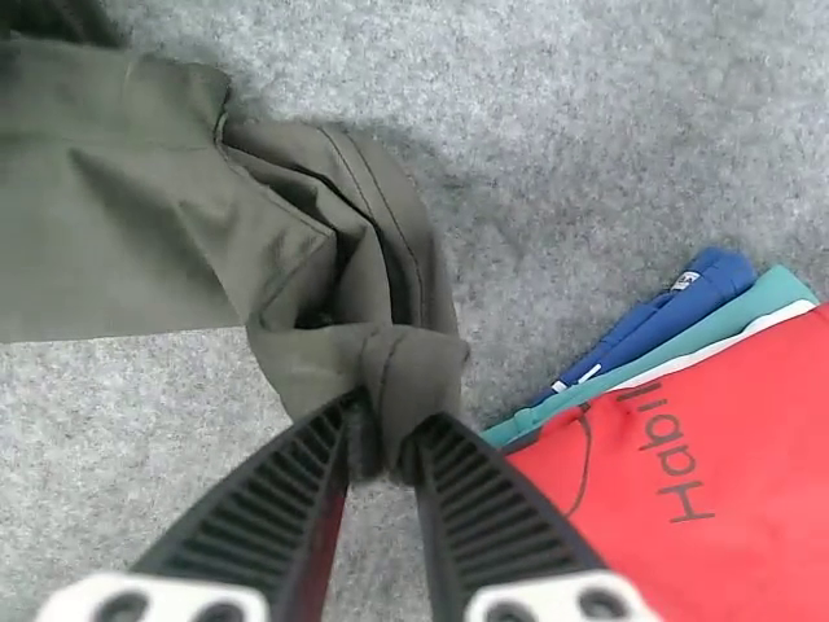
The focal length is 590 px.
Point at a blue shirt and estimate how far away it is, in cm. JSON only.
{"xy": [674, 318], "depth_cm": 25.7}
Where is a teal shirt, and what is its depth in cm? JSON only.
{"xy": [764, 292], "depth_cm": 25.3}
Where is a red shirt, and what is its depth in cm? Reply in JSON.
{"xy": [726, 520], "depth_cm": 22.3}
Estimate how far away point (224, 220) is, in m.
0.220
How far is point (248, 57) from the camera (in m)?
0.239
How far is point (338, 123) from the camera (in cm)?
24.8
